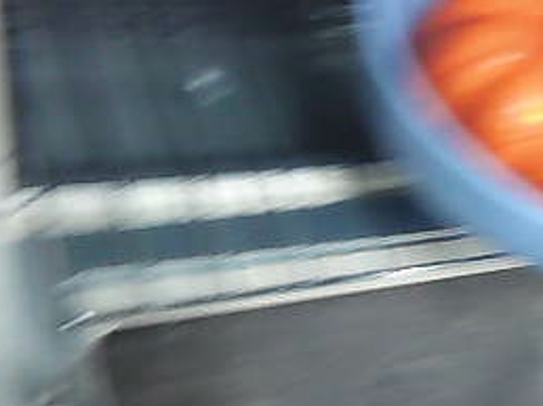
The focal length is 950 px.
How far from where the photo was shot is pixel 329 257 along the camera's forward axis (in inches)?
13.28

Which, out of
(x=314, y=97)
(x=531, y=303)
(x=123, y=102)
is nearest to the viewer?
(x=123, y=102)

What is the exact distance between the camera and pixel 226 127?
0.31 meters

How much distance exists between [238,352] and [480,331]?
0.320 ft

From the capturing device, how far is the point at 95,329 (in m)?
0.30

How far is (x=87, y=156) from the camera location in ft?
0.96

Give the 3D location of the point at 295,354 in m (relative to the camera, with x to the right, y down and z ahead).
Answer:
(0.009, 0.056, 0.349)

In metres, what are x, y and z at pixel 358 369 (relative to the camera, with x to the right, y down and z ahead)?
(0.032, 0.062, 0.349)

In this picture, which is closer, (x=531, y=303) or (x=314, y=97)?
(x=314, y=97)

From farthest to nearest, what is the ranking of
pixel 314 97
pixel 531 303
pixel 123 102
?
pixel 531 303 > pixel 314 97 > pixel 123 102

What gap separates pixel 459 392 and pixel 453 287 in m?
0.05

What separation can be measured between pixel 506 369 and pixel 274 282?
0.10m

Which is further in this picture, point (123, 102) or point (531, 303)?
point (531, 303)

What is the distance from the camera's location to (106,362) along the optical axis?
13.16 inches

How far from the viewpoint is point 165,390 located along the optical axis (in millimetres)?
332

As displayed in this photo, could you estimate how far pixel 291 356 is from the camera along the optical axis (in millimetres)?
348

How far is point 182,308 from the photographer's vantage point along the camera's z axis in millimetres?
310

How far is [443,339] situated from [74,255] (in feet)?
0.47

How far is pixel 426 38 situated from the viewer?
281 mm

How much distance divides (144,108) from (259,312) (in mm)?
94

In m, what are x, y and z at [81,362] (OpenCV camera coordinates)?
(-0.056, 0.048, 0.292)

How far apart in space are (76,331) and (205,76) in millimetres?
89
